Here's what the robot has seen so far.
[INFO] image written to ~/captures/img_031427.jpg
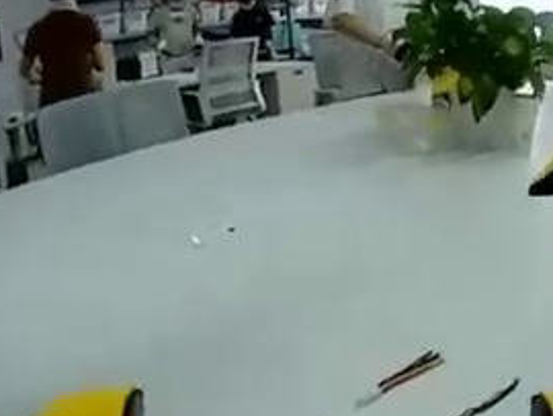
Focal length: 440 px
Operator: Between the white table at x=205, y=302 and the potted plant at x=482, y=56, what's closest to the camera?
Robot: the white table
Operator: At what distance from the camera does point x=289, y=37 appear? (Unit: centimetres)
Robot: approx. 437.7 centimeters
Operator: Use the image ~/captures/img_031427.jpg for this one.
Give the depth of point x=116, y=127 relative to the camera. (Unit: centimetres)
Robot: approx. 124.8 centimeters
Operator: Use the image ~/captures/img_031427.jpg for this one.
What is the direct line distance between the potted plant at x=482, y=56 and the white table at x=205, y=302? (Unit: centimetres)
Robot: approx. 66.5 centimeters
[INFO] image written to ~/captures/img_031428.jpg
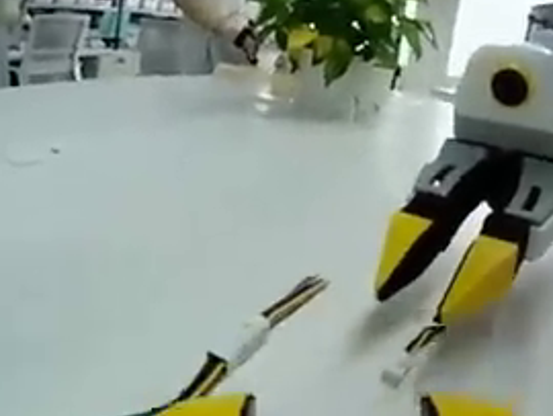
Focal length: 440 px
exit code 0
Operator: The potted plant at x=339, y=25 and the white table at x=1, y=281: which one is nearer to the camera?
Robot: the white table
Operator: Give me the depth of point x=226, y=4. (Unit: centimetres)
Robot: approx. 127.3 centimeters
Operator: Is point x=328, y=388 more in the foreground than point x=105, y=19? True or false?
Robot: true
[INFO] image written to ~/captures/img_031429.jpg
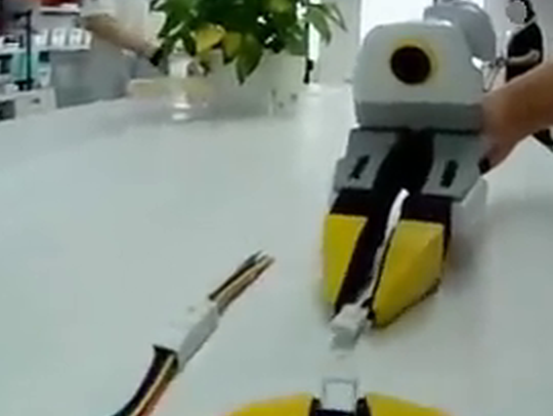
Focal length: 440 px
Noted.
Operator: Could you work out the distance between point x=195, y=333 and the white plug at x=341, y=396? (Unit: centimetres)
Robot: approx. 6.0 centimeters
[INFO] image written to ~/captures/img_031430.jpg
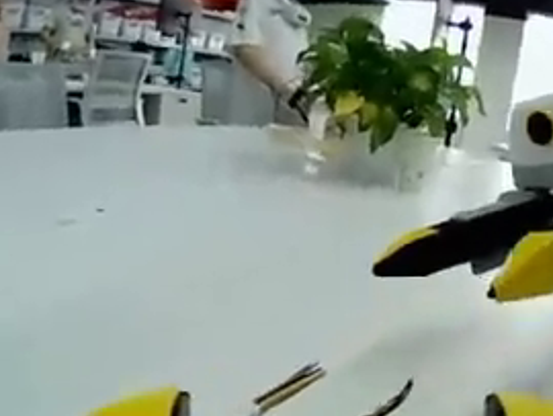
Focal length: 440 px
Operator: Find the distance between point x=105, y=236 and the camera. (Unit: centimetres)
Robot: approx. 41.1 centimeters
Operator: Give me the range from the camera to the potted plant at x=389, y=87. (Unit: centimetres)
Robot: approx. 77.8 centimeters
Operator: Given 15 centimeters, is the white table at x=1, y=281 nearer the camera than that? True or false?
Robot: false
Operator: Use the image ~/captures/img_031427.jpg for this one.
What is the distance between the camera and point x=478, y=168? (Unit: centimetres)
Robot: approx. 69.6 centimeters
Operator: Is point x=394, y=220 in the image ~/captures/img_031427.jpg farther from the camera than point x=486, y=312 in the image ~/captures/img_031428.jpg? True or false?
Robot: true
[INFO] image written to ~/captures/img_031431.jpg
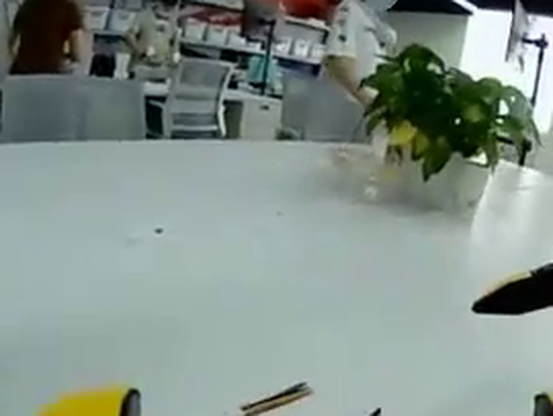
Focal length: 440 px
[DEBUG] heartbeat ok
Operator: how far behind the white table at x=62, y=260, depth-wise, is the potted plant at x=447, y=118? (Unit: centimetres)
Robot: approx. 33.4 centimeters
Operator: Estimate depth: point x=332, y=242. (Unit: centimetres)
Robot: approx. 61.4 centimeters
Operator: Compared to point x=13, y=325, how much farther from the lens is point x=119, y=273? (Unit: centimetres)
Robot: approx. 12.2 centimeters
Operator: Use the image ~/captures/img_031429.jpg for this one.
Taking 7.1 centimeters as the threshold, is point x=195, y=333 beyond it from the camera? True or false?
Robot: true
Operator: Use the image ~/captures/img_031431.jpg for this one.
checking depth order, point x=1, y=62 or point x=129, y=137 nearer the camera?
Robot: point x=129, y=137
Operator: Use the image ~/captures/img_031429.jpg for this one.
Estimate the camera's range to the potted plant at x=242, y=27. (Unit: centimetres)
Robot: approx. 74.2 centimeters
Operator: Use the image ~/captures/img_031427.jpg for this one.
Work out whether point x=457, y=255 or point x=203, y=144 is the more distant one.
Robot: point x=203, y=144
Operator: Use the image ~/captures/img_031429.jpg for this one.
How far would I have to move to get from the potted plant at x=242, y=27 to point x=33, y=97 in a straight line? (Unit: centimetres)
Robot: approx. 279.9 centimeters
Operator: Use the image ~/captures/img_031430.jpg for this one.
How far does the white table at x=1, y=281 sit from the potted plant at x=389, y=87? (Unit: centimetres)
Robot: approx. 71.4 centimeters
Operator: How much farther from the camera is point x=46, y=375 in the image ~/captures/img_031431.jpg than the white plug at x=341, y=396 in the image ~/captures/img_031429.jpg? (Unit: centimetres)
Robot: 14.9 centimeters
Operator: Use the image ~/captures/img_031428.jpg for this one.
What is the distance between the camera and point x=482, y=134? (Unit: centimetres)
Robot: approx. 23.3 centimeters
